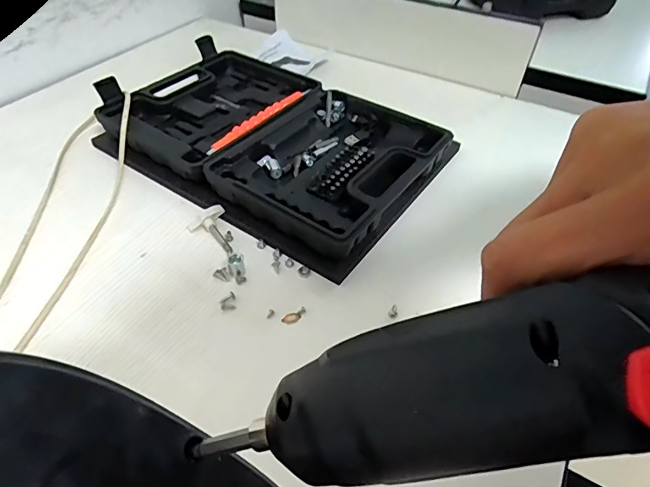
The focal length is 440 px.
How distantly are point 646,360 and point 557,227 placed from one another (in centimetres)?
4.1

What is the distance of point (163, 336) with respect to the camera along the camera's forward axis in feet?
1.076

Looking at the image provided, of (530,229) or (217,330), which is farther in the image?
(217,330)

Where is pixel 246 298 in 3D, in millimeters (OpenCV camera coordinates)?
(-64, 45, 355)

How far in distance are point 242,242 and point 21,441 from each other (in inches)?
10.95

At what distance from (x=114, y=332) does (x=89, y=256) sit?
0.300 feet

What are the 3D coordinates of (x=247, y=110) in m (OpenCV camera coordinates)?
(-0.094, -0.161, 0.527)

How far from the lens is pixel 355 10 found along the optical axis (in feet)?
2.105

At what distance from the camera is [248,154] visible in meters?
0.442

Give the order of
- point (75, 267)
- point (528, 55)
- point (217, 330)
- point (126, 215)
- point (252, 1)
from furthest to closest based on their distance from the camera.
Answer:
point (252, 1) → point (528, 55) → point (126, 215) → point (75, 267) → point (217, 330)

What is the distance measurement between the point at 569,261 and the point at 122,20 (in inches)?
29.21

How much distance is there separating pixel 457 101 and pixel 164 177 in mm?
422

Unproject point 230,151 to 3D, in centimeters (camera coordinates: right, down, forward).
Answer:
(-9.5, -9.1, 43.5)

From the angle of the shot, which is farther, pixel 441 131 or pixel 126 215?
pixel 441 131

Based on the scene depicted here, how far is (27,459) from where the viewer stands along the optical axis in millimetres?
124

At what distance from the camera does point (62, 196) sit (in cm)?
43.6

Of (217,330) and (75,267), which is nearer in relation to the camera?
(217,330)

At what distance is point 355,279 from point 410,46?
0.441 metres

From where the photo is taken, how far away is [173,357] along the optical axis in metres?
0.315

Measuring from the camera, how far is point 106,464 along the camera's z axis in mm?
141

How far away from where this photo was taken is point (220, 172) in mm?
417

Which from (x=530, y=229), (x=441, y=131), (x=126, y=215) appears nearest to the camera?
(x=530, y=229)

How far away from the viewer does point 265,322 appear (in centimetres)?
34.0
